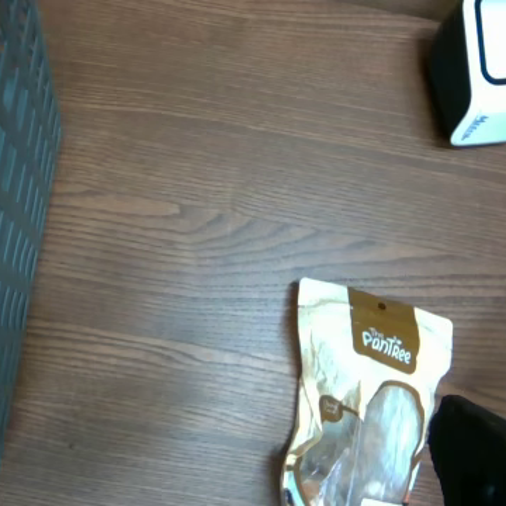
Exercise: find the lateral displacement from the fingertips to the brown snack pouch. Reply in plain English.
Measured sideways from the fingers, the position of the brown snack pouch is 13.7 centimetres right.
The brown snack pouch: still ahead of the fingertips after they advance 39 centimetres in the direction they face? (yes/no)
No.
